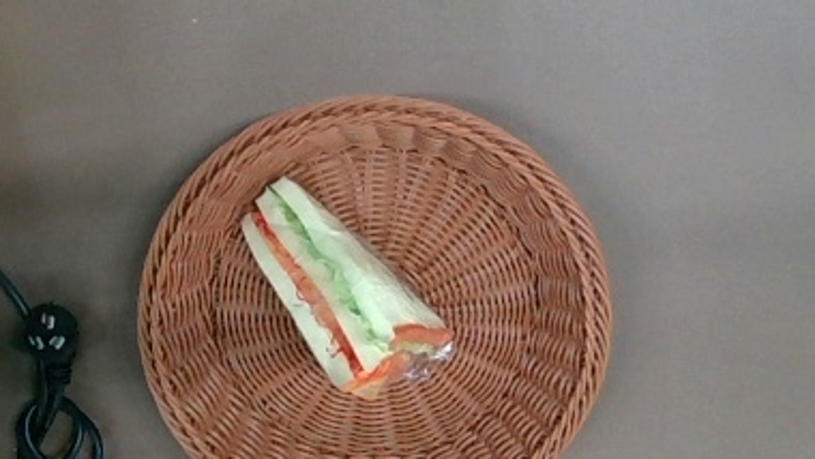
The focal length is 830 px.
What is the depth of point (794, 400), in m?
0.580
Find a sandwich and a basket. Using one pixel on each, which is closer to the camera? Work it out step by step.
Sandwich: at (369, 331), depth: about 47.0 cm
Basket: at (460, 204), depth: about 54.4 cm
Comparison: 47.0 < 54.4
Closer to the camera: sandwich
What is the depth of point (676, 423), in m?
0.586
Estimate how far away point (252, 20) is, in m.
0.536
